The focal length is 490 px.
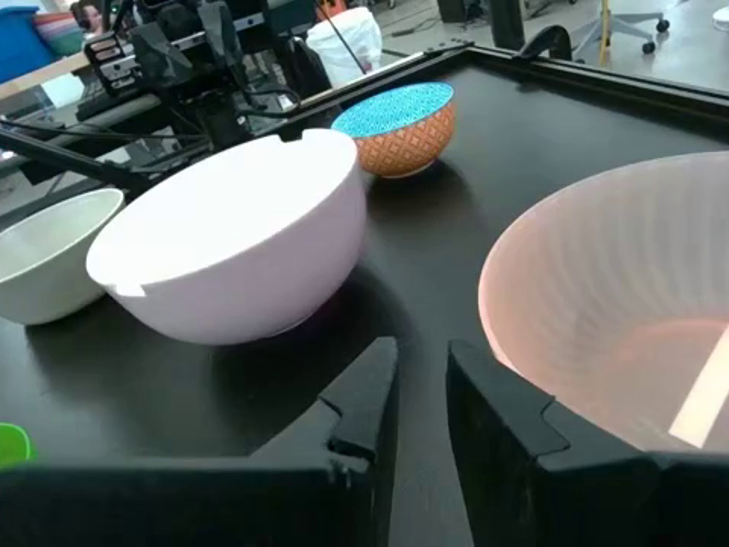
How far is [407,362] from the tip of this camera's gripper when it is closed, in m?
0.176

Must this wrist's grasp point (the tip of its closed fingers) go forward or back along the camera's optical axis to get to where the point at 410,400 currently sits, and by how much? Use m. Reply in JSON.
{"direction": "forward", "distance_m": 0.149}

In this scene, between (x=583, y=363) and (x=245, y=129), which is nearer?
(x=583, y=363)

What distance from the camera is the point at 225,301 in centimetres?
26.1

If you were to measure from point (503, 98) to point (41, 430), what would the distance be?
555mm

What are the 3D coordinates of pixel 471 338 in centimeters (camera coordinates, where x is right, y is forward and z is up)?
(6.1, 28.2, -3.7)

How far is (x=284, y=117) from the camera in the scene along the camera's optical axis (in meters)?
0.717

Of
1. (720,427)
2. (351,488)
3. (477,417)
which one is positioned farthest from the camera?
(720,427)

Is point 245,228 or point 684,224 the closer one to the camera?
point 684,224

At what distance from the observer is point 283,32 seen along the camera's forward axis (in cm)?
55.0

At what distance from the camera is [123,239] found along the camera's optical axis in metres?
0.340

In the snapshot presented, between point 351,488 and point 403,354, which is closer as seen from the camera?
point 351,488

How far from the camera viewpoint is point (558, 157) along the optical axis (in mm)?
424

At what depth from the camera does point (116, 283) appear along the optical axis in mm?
265

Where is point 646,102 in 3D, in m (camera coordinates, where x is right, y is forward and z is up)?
(0.259, 0.449, 0.157)

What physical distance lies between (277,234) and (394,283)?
12.3 centimetres

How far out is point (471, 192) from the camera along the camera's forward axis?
422 millimetres

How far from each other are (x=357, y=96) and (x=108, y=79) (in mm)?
348

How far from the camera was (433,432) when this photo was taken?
0.784 ft

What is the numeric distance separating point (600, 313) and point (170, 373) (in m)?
0.280

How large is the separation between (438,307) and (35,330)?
0.399 metres

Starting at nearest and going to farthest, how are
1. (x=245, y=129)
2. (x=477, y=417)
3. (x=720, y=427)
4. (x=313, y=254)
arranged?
1. (x=477, y=417)
2. (x=720, y=427)
3. (x=313, y=254)
4. (x=245, y=129)

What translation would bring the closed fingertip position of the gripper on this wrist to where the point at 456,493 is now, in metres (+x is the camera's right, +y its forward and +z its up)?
(0.028, 0.101, -0.075)

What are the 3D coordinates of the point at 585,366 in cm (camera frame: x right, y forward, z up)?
(10.3, 22.7, -4.3)

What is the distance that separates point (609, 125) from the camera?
1.451 ft

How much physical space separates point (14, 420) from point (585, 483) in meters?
0.433

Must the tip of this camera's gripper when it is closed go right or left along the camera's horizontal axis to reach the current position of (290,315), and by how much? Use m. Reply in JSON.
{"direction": "left", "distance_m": 0.054}
